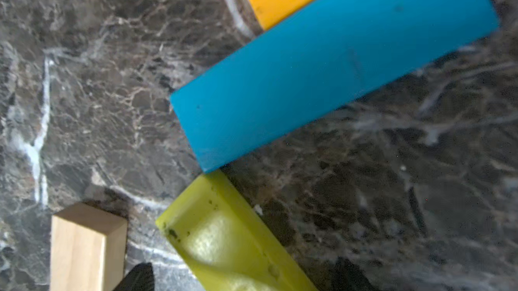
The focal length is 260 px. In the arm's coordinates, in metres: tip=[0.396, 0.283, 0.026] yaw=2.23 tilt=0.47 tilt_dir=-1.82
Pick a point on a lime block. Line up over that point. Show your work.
Lime block: pixel (217, 229)
Spot straight below the gripper: (240, 275)
Offset right in the picture ≈ -0.007 m
Offset up in the picture ≈ 0.018 m
Picture right, in the arm's axes = (cos(yaw), sin(yaw)) = (cos(2.23), sin(2.23)) = (-0.612, 0.790)
Picture up, in the arm's axes = (-sin(yaw), cos(yaw)) = (-0.790, -0.612)
Move = offset right × picture right + offset up × picture up = -0.007 × (-0.612, 0.790) + 0.018 × (-0.790, -0.612) = (-0.010, -0.017) m
Target = tip + move = (0.396, 0.283) + (-0.010, -0.017) = (0.386, 0.266) m
Length of the move = √((-0.010)² + (-0.017)²) = 0.01972 m
Lined up to begin with (within 0.02 m)? 0.01972 < 0.02, so yes
